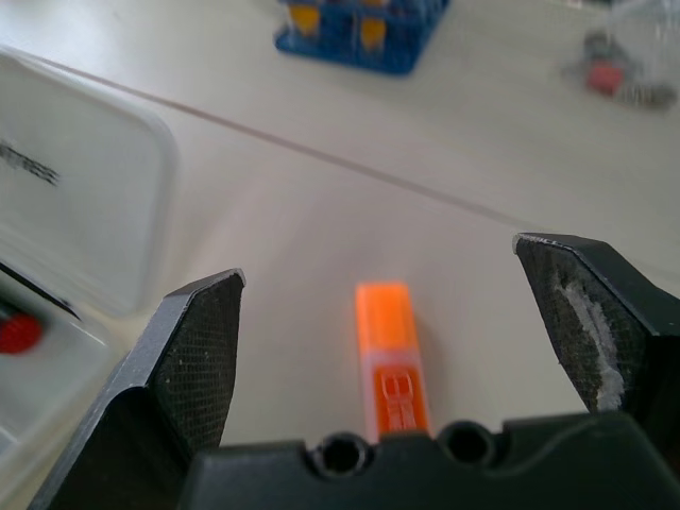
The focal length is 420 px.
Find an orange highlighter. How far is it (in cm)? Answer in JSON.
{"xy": [389, 355], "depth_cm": 18.9}
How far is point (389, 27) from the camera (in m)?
0.374
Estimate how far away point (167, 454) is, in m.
0.066
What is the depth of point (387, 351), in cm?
19.0
